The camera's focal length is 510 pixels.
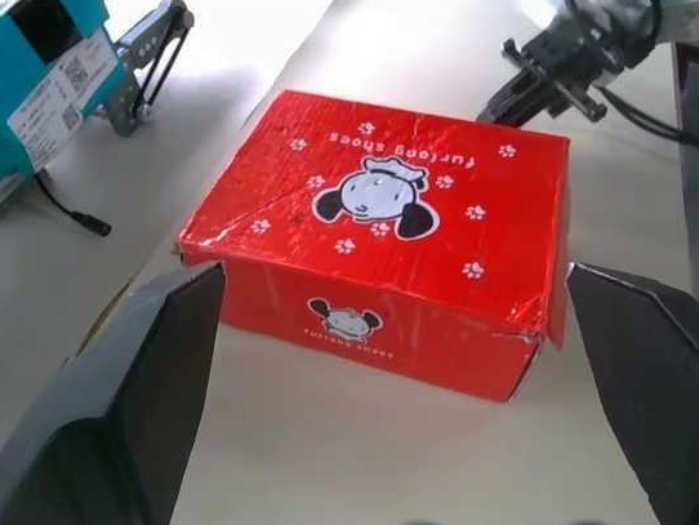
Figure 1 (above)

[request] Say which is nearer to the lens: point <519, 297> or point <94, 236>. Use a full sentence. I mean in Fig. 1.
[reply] Of point <519, 297> and point <94, 236>, the lower depth value goes to point <519, 297>.
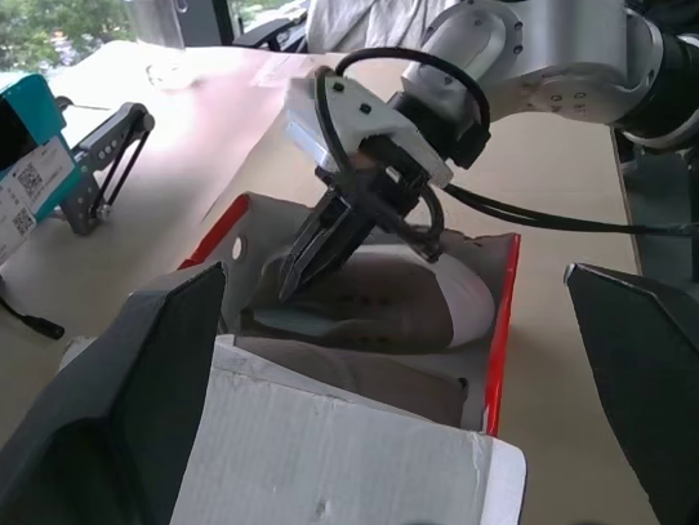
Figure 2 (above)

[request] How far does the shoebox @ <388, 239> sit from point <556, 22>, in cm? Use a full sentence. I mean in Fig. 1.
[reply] The shoebox @ <388, 239> lies at a distance from point <556, 22> of about 20.2cm.
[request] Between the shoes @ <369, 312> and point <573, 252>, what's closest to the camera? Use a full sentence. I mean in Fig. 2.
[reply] In the depth comparison of the shoes @ <369, 312> and point <573, 252>, the closer one is the shoes @ <369, 312>.
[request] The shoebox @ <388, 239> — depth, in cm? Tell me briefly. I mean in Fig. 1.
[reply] The camera sees the shoebox @ <388, 239> at a depth of 28.3cm.
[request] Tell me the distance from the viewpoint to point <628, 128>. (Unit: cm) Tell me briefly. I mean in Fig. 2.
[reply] The camera depth at point <628, 128> is 31.4cm.
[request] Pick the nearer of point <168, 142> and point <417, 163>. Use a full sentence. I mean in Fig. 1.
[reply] In the comparison between point <168, 142> and point <417, 163>, the closer to the camera is point <417, 163>.
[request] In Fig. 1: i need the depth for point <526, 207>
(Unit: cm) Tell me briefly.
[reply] The z-distance from the camera to point <526, 207> is 29.2cm.
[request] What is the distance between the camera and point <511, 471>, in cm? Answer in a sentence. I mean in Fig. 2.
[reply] The distance between the camera and point <511, 471> comes out to 21.3cm.
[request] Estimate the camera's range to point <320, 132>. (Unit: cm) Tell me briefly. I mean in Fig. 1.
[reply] Point <320, 132> lies at roughly 34.0cm from the camera.
